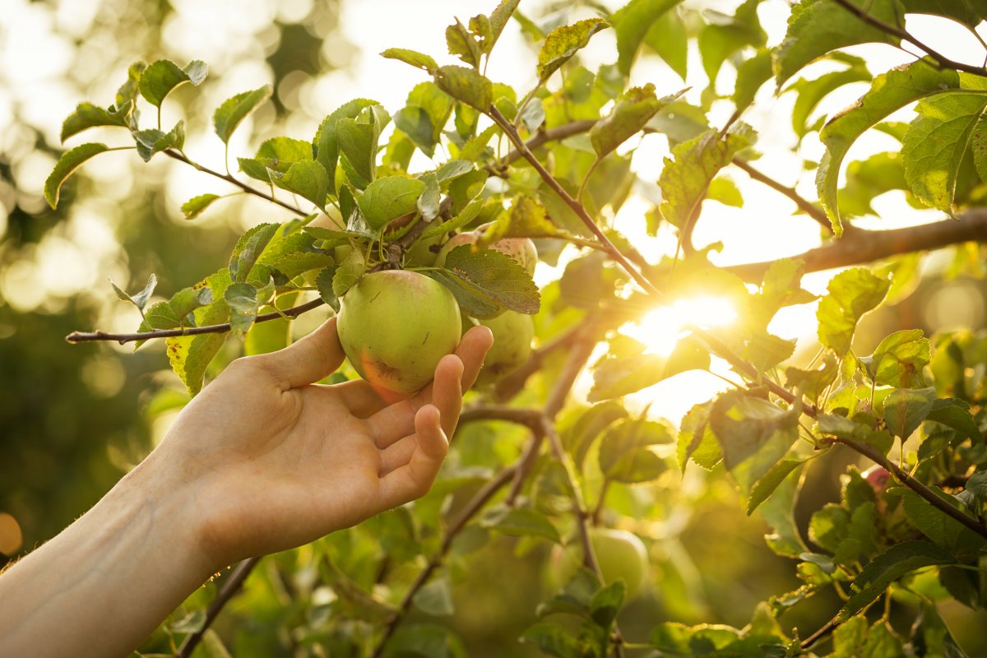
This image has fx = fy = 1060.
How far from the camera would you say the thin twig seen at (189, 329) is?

21.1 in

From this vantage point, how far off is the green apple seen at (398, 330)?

21.0 in

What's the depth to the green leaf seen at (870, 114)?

20.1 in

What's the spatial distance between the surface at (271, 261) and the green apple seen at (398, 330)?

3.0 in

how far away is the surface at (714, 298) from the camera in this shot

20.8 in

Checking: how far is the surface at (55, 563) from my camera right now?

22.6 in

